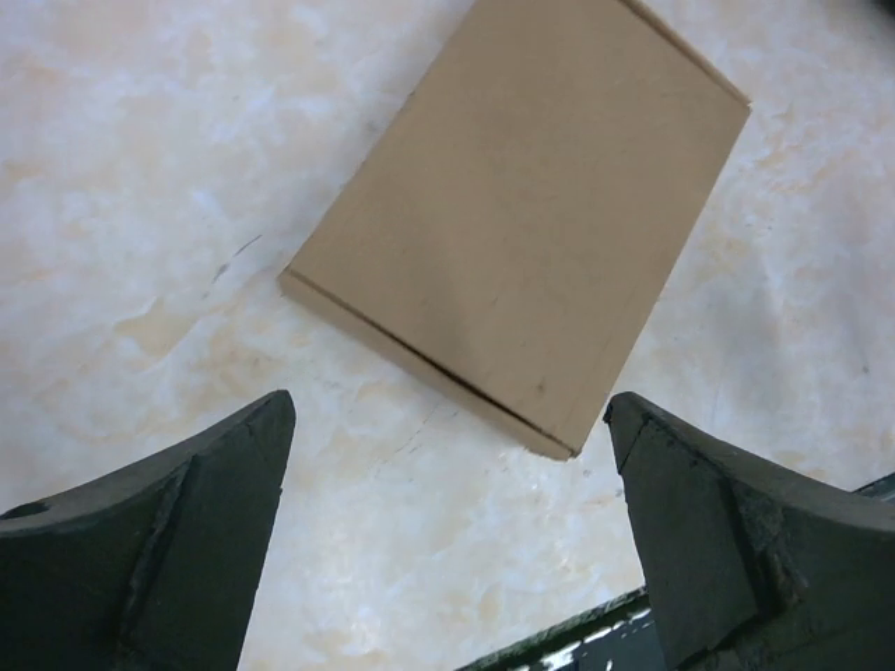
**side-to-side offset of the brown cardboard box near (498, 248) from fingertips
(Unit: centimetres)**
right by 2.1 centimetres

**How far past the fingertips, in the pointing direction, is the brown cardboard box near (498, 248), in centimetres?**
14.2 centimetres

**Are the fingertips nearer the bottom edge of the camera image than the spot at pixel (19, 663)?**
no

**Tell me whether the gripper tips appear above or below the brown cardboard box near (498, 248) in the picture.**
below

